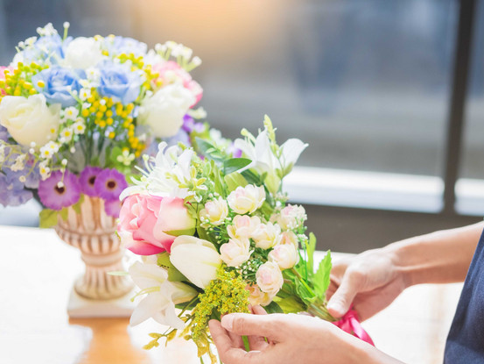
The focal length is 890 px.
Length of the ceramic pedestal vase seen at [96, 262]?
1: 98 mm
2: 181 mm
2

What is the distance between the bouquet seen at [220, 235] and the ceramic pedestal vase seen at [96, 262], measured point to point?
1: 1309 mm
2: 868 mm
3: 382 mm
4: 576 mm
3

